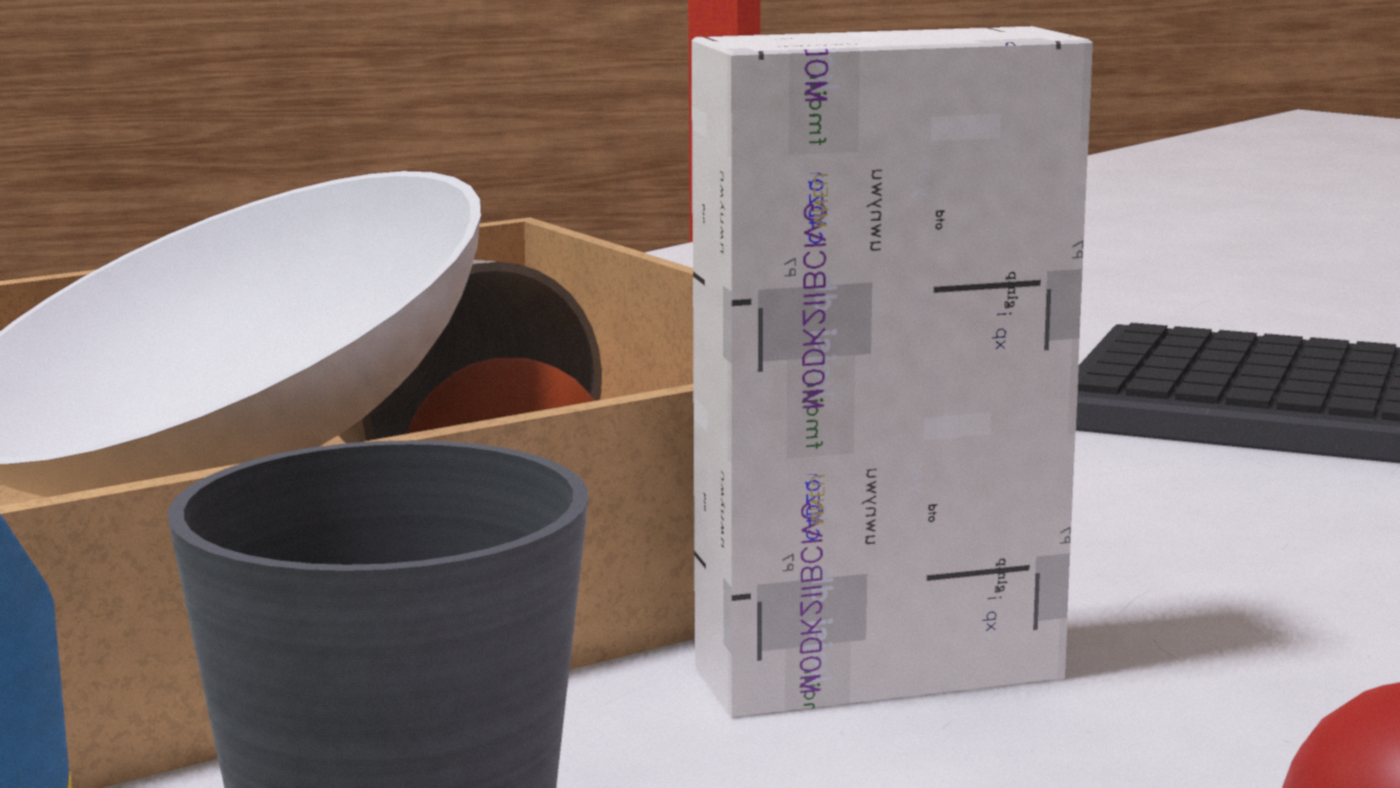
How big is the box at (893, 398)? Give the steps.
True size ≈ 17.8 cm
Edge pixels: (892, 31), (895, 698)
Size in pixels = √((895 − 892)² + (698 − 31)²) = 667 px
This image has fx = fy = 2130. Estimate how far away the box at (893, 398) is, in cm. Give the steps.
Depth = focal length × true size ÷ size in pixels = 2130 × 17.8 ÷ 667 = 56.8 cm
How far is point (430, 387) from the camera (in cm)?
78.8
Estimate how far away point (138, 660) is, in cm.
52.7
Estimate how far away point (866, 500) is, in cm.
56.1
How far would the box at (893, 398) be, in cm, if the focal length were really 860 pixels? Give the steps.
Depth = focal length × true size ÷ size in pixels = 860 × 17.8 ÷ 667 = 23.0 cm
